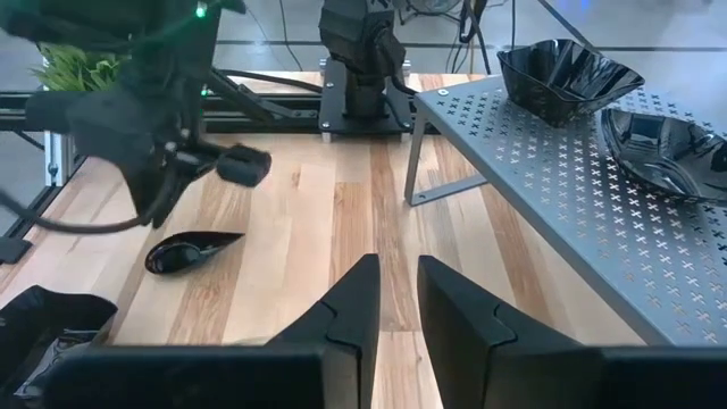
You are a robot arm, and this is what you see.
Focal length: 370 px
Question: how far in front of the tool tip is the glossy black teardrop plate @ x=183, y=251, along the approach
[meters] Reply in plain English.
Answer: The fingertips would come level with the glossy black teardrop plate @ x=183, y=251 after a forward move of 0.222 meters.

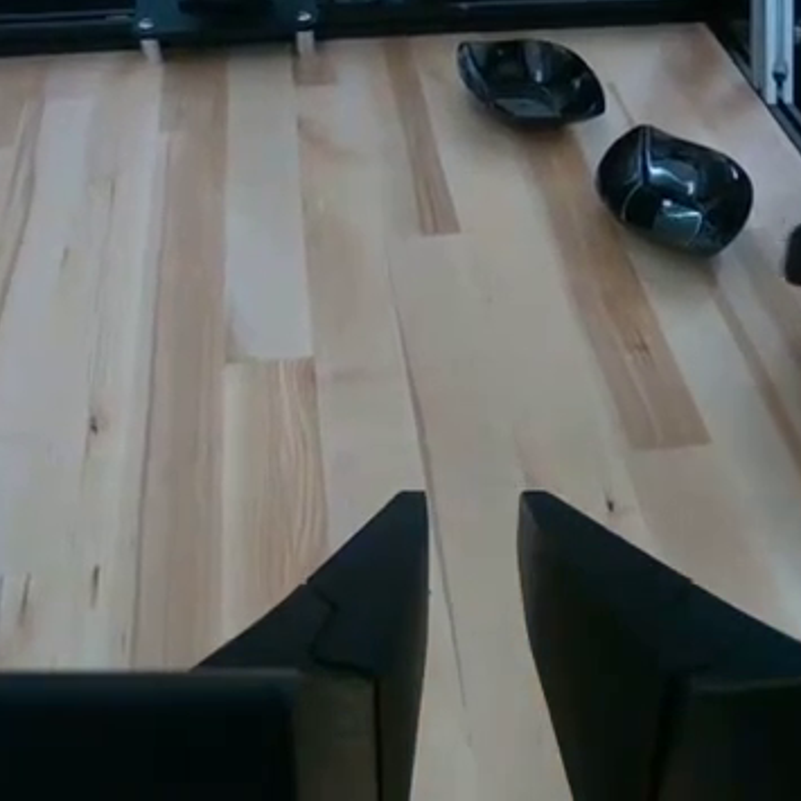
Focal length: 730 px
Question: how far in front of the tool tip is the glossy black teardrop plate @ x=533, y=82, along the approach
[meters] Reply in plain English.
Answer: The fingertips would come level with the glossy black teardrop plate @ x=533, y=82 after a forward move of 0.417 meters.

